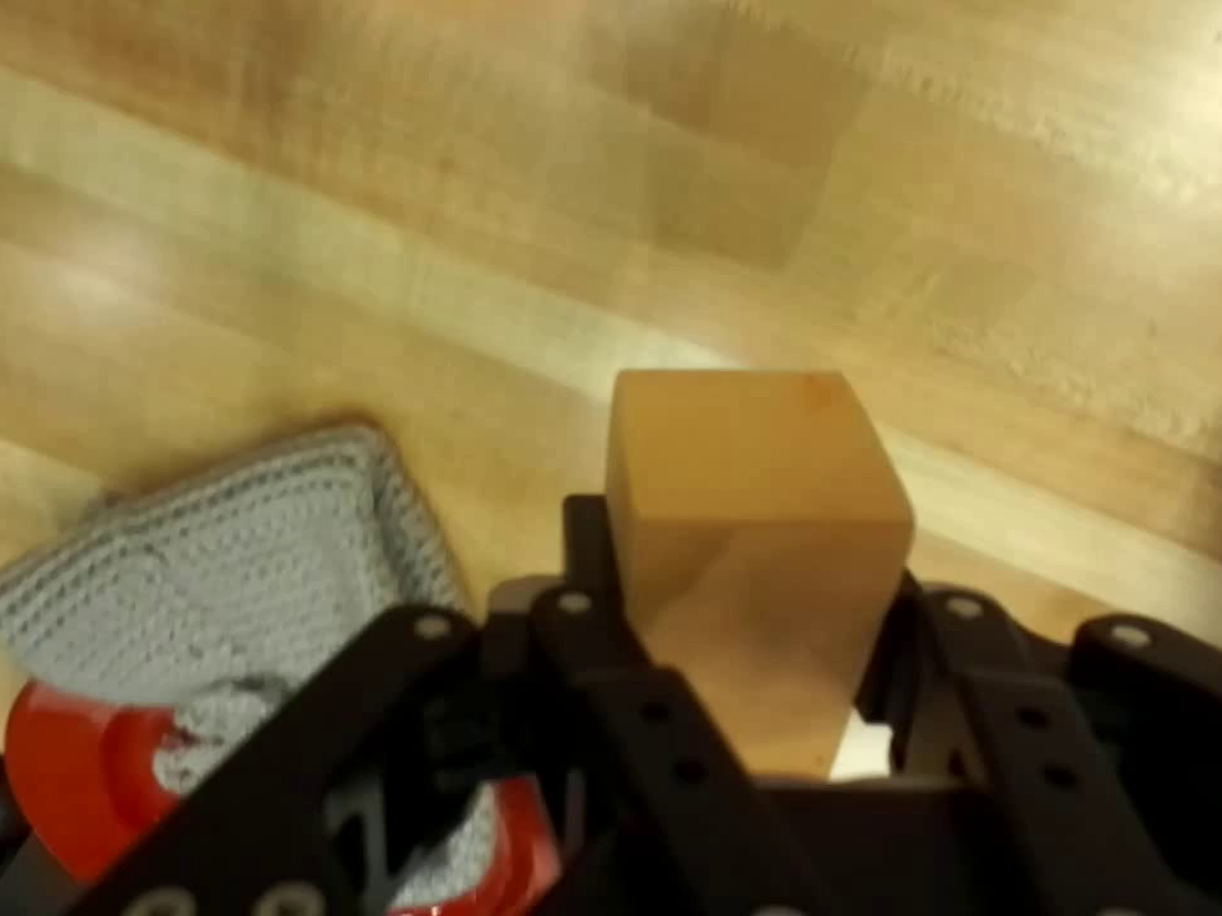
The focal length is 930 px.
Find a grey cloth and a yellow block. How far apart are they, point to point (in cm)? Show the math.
Grey cloth: at (222, 578), depth ≈ 27.4 cm
Yellow block: at (766, 509), depth ≈ 11.7 cm
Difference across the image ≈ 12.6 cm
Depth difference = 27.4 − 11.7 = 15.7 cm
Straight-line distance = √(difference across the image² + depth difference²) = √(12.6² + 15.7²) = 20.1 cm
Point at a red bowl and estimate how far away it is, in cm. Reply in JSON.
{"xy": [51, 777], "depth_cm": 36.3}
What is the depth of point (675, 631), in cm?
12.8
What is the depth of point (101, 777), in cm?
36.1
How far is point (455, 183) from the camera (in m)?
0.235
